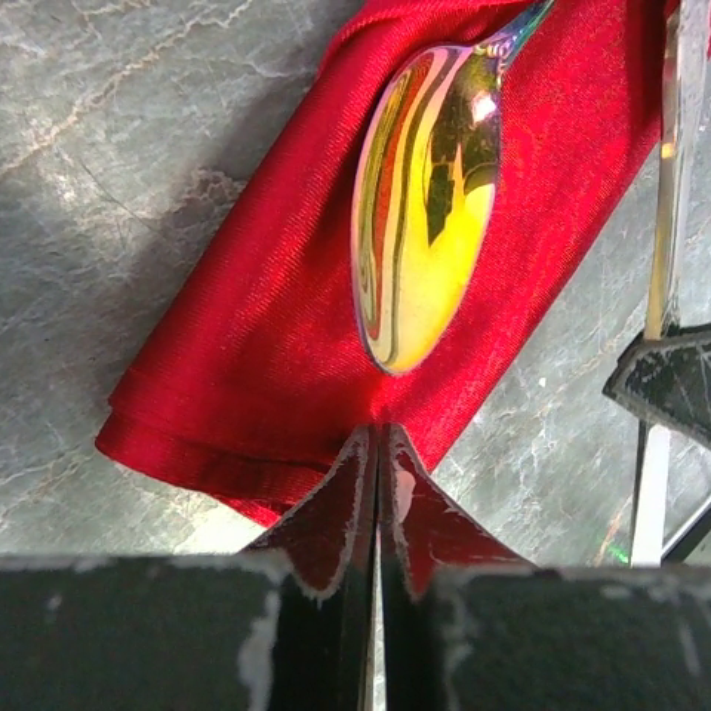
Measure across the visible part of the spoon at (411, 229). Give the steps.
Real size: about 6.1 cm
Opposite edges: (373, 361), (465, 46)
Size in the image = sqrt((465 - 373)^2 + (361 - 46)^2) = 328 px
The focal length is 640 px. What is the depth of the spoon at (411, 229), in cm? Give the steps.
Distance = focal length * real size / size in the image = 640 * 6.1 / 328 = 11.9 cm
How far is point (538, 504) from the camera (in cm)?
25.9
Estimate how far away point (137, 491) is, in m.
0.128
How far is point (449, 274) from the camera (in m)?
0.119
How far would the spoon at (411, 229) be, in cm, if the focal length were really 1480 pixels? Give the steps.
Distance = focal length * real size / size in the image = 1480 * 6.1 / 328 = 27.5 cm
